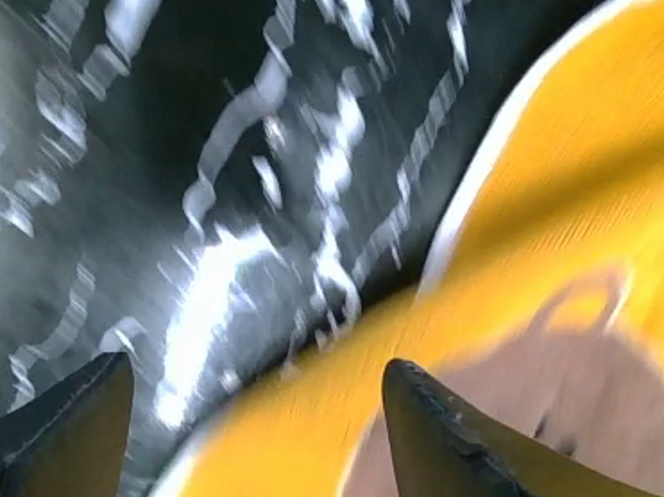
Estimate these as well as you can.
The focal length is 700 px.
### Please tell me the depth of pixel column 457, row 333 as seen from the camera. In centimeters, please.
23.4 cm.

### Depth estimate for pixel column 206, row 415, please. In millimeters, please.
229 mm.

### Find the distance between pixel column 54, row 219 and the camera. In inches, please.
7.7 in.

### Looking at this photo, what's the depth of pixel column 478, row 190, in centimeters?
22.4 cm.

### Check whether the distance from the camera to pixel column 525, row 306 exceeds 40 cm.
No.

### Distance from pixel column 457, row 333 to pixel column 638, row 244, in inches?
2.6 in.

